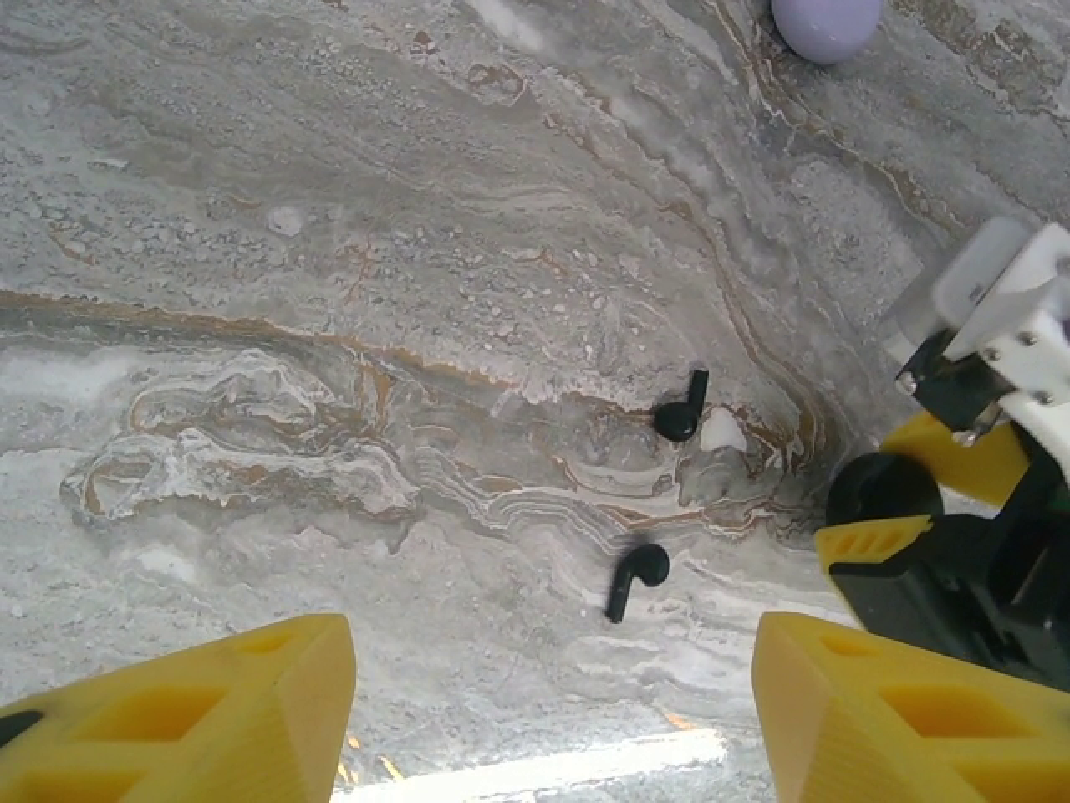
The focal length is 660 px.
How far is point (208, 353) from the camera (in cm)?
20.9
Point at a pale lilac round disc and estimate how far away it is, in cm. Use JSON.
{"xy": [823, 25], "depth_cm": 27.3}
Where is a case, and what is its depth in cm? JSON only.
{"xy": [881, 489], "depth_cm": 24.8}
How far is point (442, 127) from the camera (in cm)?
23.7
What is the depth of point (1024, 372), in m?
0.157
